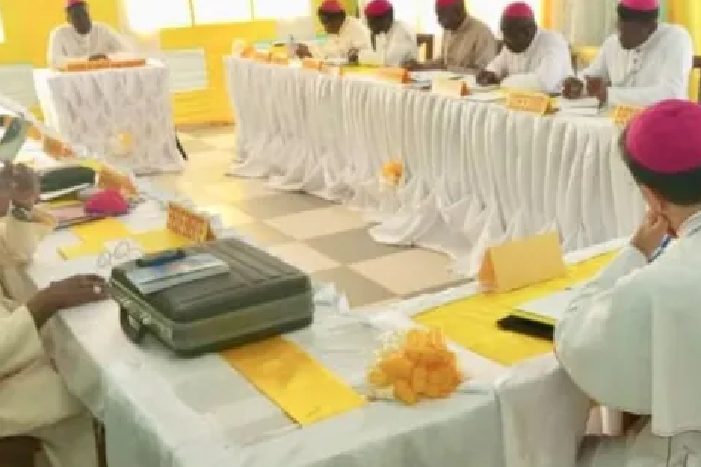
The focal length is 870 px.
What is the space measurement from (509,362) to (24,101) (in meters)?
7.24

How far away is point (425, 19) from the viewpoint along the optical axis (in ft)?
25.1

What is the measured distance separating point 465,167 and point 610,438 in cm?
269

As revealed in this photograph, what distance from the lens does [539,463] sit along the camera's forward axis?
1.47 m

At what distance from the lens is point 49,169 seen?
2.97m

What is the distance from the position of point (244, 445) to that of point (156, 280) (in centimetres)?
48

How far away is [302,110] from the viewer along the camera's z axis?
568 centimetres

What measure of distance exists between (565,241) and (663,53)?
1193 millimetres

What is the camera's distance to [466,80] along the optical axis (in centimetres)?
469

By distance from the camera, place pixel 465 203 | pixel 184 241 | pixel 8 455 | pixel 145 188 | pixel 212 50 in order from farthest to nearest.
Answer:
pixel 212 50 → pixel 465 203 → pixel 145 188 → pixel 184 241 → pixel 8 455

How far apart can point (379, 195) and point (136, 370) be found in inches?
137

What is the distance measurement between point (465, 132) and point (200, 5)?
496cm

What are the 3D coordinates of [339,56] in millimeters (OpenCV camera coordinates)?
(-83, -1324, 6515)

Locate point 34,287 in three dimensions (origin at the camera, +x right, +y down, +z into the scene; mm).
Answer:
(-795, 136, 2188)

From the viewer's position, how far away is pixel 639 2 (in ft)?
13.4

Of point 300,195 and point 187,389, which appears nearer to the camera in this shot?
point 187,389

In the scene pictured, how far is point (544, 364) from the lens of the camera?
150cm

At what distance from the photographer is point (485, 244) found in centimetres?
404

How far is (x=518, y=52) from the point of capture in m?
4.98

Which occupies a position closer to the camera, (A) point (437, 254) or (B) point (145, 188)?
(B) point (145, 188)

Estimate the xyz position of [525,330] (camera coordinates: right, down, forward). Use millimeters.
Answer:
(335, 185, 1675)

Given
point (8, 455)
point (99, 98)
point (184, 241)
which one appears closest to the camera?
point (8, 455)
